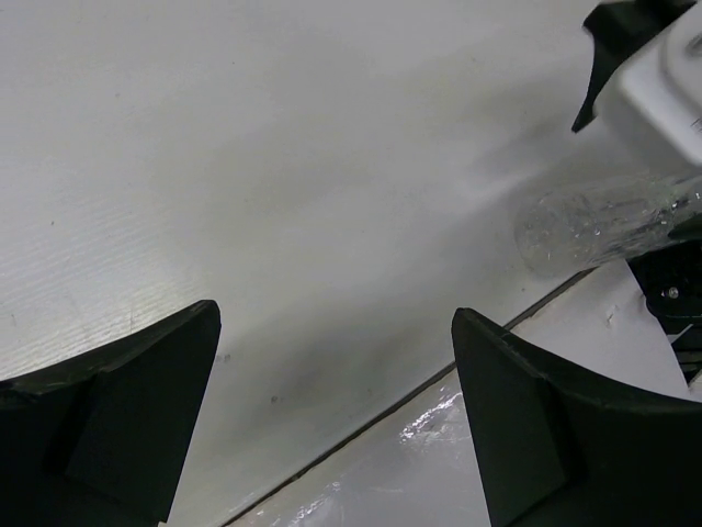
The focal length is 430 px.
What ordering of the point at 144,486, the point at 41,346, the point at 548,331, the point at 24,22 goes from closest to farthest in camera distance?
the point at 144,486, the point at 41,346, the point at 24,22, the point at 548,331

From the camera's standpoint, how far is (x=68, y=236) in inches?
9.73

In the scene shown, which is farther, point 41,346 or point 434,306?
point 434,306

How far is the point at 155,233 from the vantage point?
0.261m

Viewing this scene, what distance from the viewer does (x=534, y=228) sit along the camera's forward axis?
34.4 centimetres

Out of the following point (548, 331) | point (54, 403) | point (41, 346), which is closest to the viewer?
point (54, 403)

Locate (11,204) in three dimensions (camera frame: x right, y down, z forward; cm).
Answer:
(-19.3, -3.6, 24.2)

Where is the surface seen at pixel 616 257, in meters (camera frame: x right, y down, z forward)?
(0.222, -0.008, 0.357)

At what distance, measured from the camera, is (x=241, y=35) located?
30.2 cm

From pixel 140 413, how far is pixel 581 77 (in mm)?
445

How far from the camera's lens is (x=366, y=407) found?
0.279 metres

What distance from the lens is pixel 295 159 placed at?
296 mm

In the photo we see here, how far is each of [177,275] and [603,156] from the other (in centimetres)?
36.8

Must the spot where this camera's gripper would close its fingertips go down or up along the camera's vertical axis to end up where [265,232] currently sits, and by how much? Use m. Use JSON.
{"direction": "up", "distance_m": 0.040}

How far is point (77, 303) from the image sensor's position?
0.794ft

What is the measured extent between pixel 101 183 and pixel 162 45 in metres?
0.104

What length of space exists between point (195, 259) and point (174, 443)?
0.165 metres

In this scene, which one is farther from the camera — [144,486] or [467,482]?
[467,482]

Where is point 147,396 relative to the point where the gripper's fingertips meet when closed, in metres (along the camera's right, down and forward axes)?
(-0.042, 0.014, -0.048)

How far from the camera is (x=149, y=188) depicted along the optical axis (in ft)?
0.870

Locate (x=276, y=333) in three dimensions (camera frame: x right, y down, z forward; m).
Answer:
(-0.047, 0.041, 0.271)

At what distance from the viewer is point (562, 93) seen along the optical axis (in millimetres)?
381

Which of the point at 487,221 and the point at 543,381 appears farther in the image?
the point at 487,221

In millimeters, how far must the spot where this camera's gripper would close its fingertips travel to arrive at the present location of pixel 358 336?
140

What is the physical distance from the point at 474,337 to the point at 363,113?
0.239 m

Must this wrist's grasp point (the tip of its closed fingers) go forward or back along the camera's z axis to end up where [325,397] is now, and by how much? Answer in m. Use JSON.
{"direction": "forward", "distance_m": 0.123}

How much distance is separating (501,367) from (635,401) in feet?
0.107
